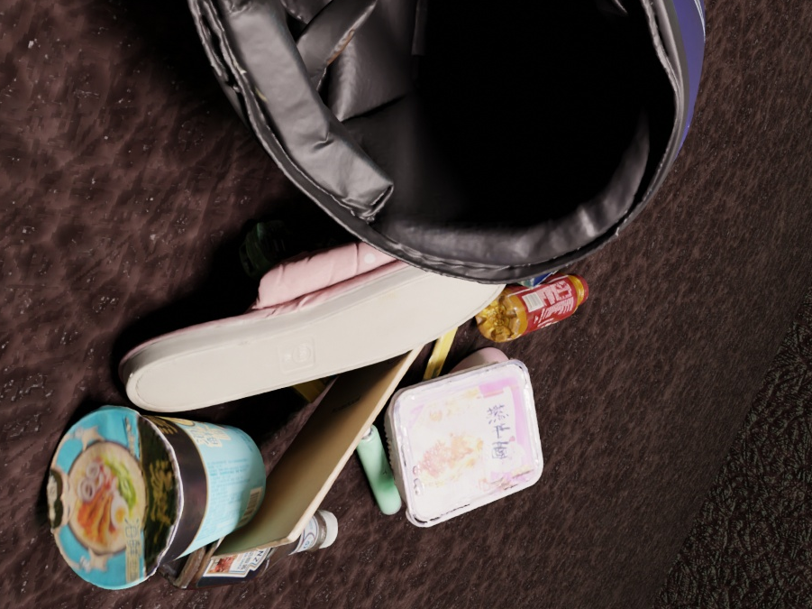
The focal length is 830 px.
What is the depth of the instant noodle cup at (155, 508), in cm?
56.5
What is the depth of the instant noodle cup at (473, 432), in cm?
84.5
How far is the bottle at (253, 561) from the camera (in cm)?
71.6
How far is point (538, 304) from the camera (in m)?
0.903
